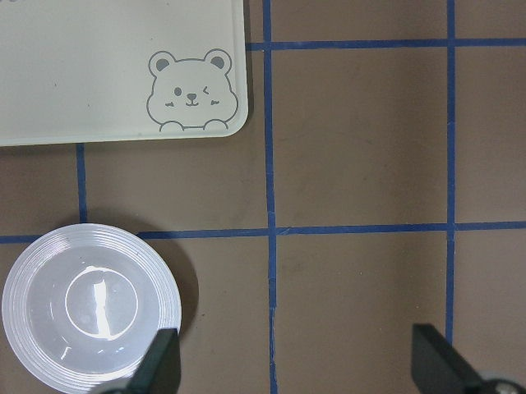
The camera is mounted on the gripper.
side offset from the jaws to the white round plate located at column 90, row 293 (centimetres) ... left by 24.2
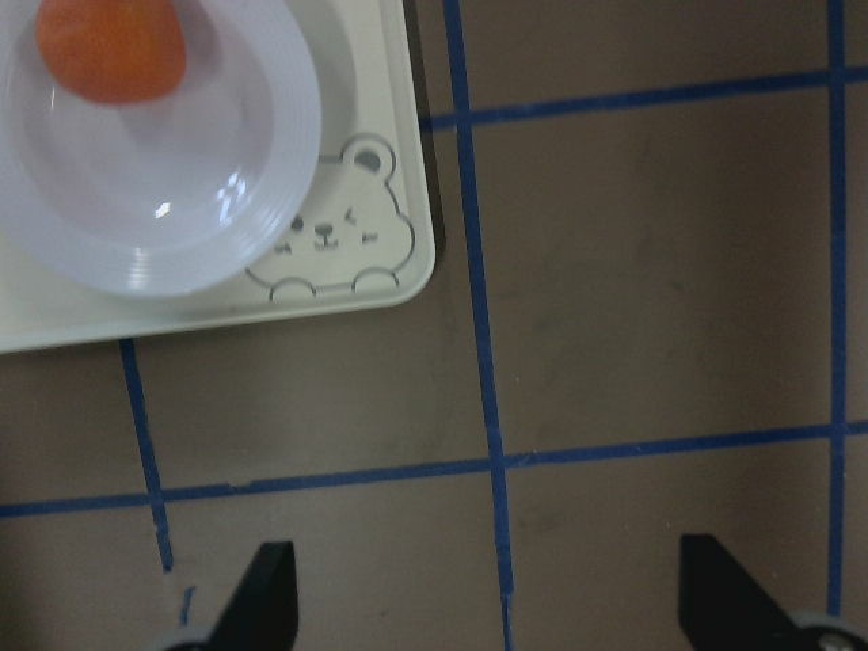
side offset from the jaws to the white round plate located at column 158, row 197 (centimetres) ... left by 19.6
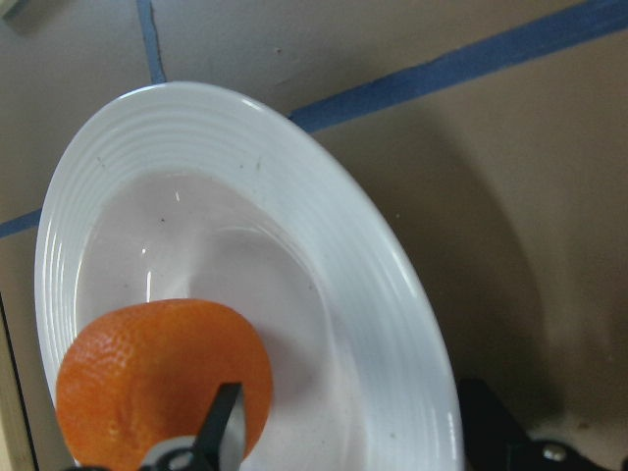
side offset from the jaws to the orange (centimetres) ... left by 6.5
